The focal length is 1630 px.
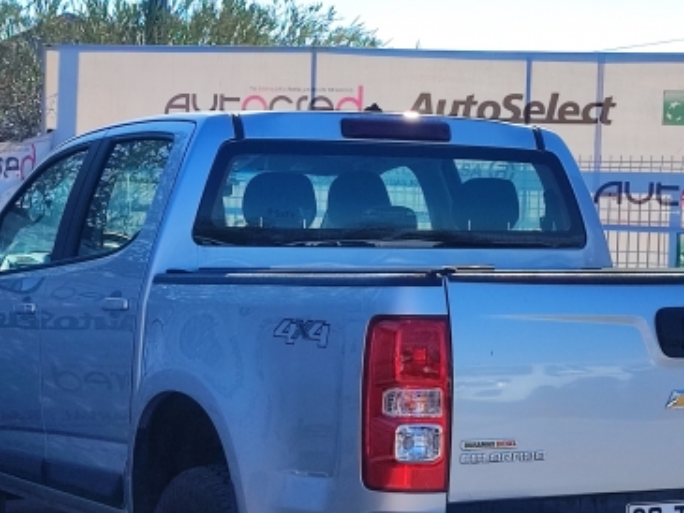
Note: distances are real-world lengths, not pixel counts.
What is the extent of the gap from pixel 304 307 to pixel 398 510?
0.67 m

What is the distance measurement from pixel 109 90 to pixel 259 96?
101 cm

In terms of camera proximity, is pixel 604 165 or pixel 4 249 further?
pixel 604 165

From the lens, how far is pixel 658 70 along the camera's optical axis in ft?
30.4

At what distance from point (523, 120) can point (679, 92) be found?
36.1 inches

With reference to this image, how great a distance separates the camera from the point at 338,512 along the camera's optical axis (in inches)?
175

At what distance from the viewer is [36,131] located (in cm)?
1246

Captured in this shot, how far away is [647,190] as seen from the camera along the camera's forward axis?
9.23 m

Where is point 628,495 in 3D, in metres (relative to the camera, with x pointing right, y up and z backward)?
(0.82, -0.68, -4.60)

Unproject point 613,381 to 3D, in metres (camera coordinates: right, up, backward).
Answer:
(0.76, -0.35, -4.50)

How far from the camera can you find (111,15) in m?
14.8

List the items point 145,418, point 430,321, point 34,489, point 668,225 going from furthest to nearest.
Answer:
point 668,225 > point 34,489 > point 145,418 > point 430,321

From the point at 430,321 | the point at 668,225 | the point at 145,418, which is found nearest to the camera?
the point at 430,321

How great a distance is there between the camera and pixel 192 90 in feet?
33.3

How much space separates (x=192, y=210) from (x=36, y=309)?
116cm

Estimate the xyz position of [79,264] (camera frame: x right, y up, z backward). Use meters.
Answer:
(-1.00, -0.03, -6.33)

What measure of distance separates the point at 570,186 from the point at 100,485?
87.1 inches

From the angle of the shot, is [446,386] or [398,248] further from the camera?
[398,248]

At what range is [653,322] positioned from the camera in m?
4.56

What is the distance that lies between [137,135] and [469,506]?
101 inches

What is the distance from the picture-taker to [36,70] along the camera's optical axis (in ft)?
43.2

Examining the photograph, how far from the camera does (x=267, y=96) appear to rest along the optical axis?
9.99 metres

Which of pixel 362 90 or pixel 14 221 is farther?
pixel 362 90
